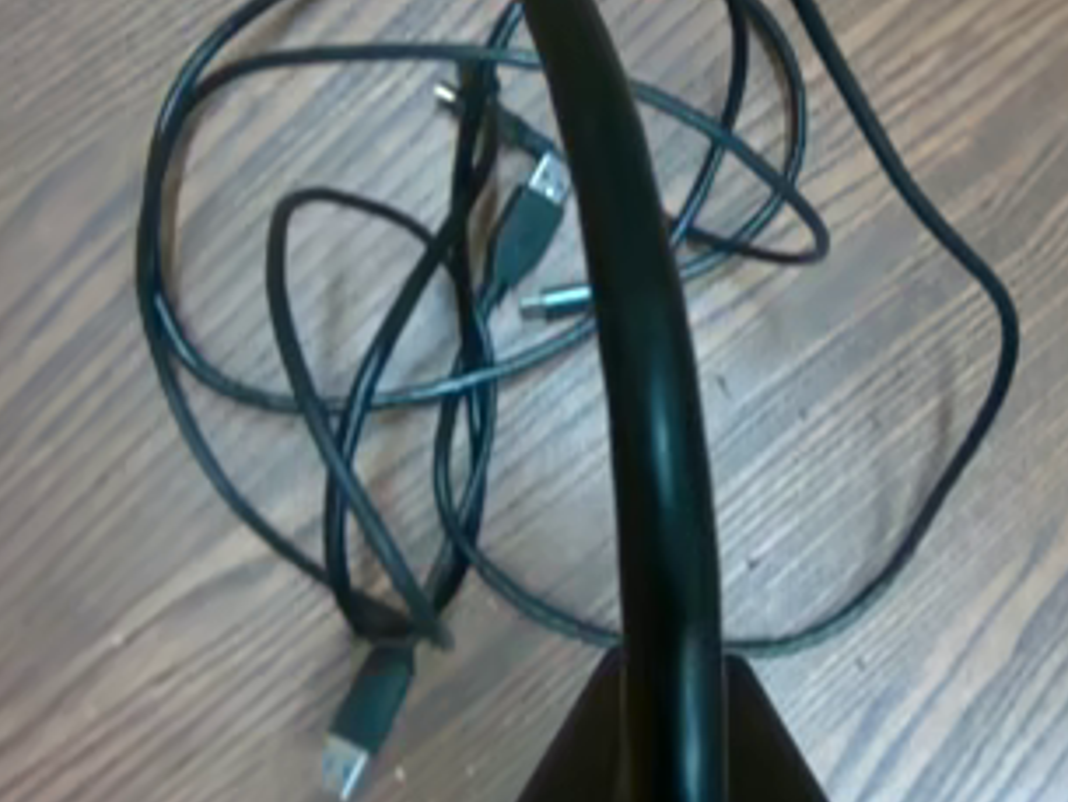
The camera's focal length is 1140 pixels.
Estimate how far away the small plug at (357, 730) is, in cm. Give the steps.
True size ≈ 4.4 cm
Edges: (328, 790), (401, 646)
Size in pixels = √((401 − 328)² + (790 − 646)²) = 161 px
Depth = focal length × true size / size in pixels = 1140 × 4.4 / 161 = 31.2 cm
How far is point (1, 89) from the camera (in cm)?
34.3
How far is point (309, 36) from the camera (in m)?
0.36
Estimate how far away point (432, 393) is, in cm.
33.9
